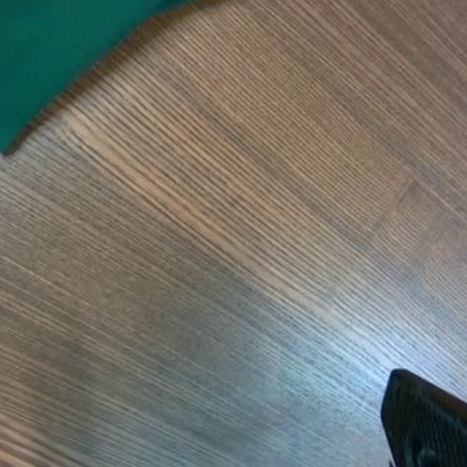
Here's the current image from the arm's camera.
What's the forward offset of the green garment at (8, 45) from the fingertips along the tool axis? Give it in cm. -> 10.0
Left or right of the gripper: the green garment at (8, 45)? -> left
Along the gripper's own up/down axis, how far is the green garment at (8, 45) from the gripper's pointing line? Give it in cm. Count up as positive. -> +6.5
